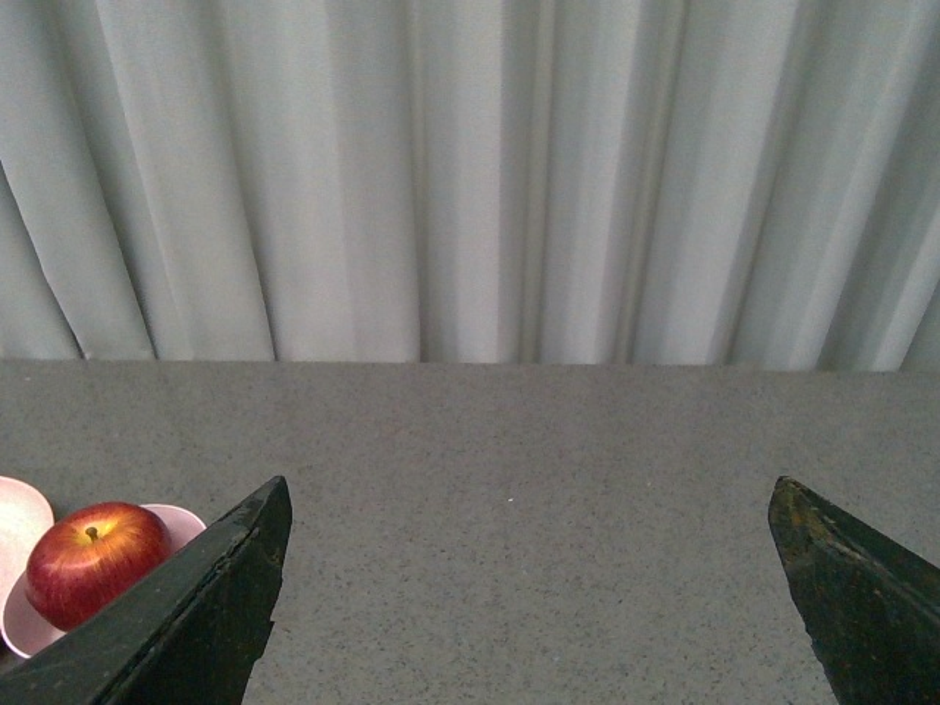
Q: Along the approach direction, how far must the gripper still advance to reach the plate @ <27, 632>?
A: Projected onto the approach axis, the distance from the fingertips to the plate @ <27, 632> comes to 152mm.
Q: What left-right shift would put the TCP in line with the plate @ <27, 632>?
A: The horizontal offset in the image from the tool tip to the plate @ <27, 632> is 286mm to the left.
Q: How far must I translate sideways so my jaws align with the apple?
A: The left/right gap between the gripper fingers and the apple measures 236mm to the left.
Q: Q: Based on the wrist camera image, which vertical direction must the end effector shift to point directly at the plate @ <27, 632>?
A: To line up on the plate @ <27, 632>, the camera view shows the gripper should go down.
Q: For the tool to point directly at the apple, does it move up or down in the camera picture?
A: In the camera picture, the vertical way to aim at the apple is down.
Q: Would moving the gripper 300mm in its pointing direction leave it still before the apple? Reply YES or NO.
A: NO.
